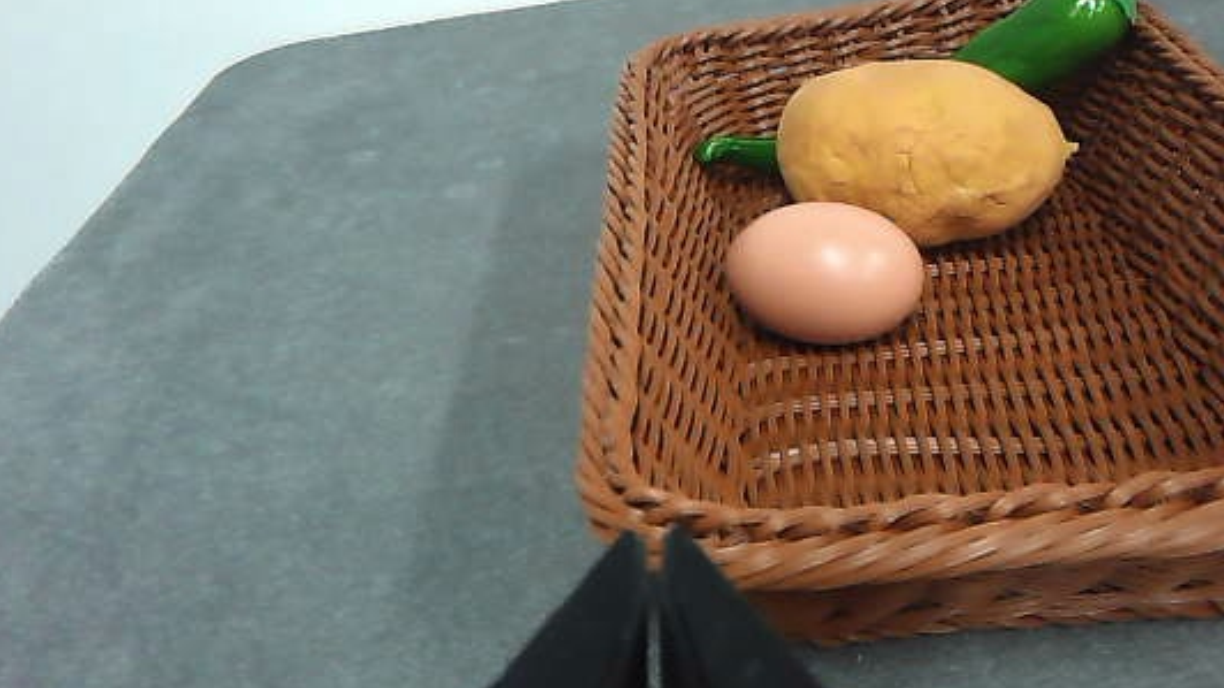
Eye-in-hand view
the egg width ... 0.059 metres
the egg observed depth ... 0.305 metres
